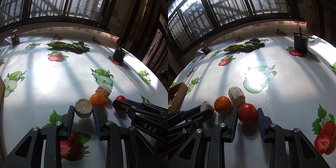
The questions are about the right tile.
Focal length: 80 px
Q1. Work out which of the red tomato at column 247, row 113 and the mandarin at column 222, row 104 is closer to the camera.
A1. Closer: the red tomato

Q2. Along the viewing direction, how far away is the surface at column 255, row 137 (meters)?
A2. Maybe 0.099m.

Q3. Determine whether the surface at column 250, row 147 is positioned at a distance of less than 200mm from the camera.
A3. Yep.

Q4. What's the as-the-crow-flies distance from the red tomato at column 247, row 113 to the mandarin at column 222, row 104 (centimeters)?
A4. I'd say 5.0cm.

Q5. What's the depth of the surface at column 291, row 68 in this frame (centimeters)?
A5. Depth: 18.0cm.

